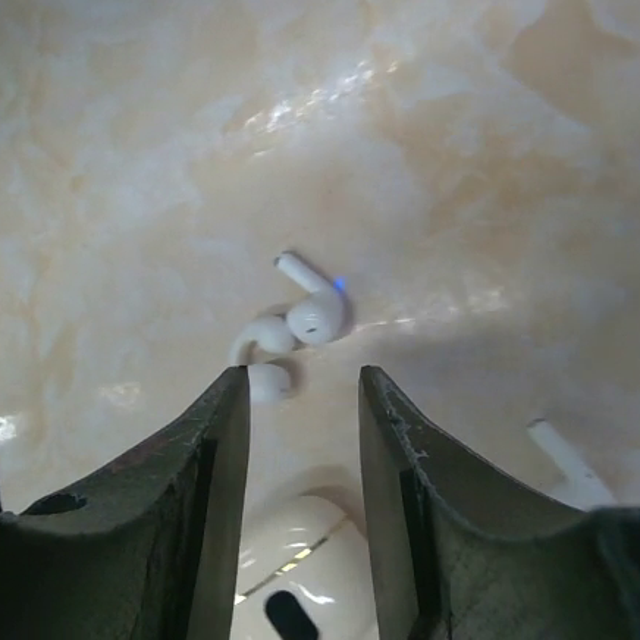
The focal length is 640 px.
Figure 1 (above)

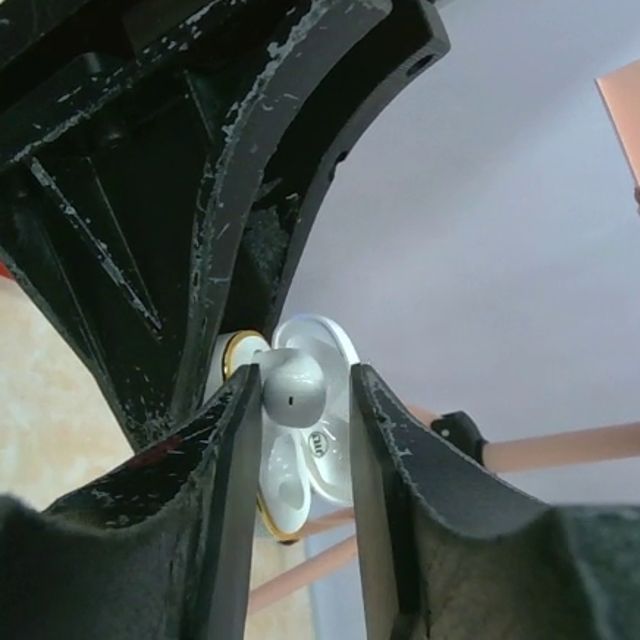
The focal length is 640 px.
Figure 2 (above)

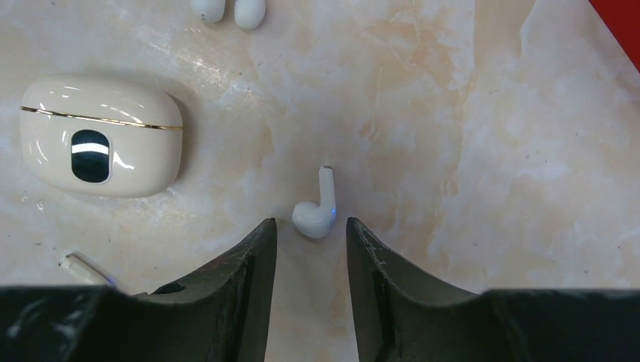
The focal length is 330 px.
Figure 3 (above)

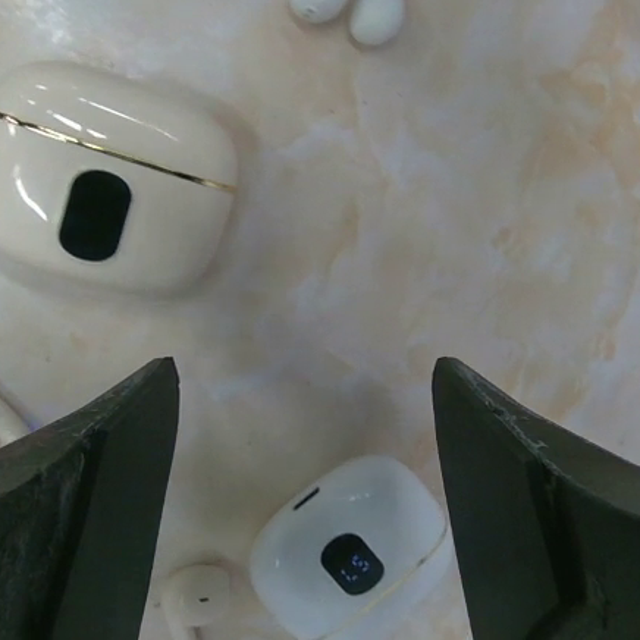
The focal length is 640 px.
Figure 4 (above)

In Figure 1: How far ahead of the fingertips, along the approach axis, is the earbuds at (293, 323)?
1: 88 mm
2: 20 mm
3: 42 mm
3
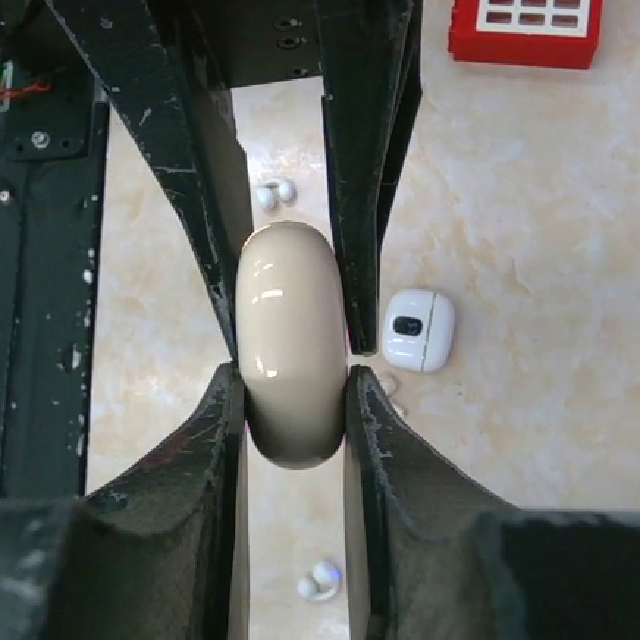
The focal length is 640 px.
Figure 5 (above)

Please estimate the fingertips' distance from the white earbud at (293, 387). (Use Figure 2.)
3 mm
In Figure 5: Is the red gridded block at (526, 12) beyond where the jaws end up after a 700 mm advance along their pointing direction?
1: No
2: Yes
1
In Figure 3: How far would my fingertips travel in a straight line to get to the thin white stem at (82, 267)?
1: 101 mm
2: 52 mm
1
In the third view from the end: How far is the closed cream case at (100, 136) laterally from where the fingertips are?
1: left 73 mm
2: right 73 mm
1
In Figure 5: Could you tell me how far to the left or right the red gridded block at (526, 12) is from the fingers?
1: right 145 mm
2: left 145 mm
1
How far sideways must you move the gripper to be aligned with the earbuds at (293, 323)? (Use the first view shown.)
left 5 mm
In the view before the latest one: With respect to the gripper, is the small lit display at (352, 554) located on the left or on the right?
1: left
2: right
2
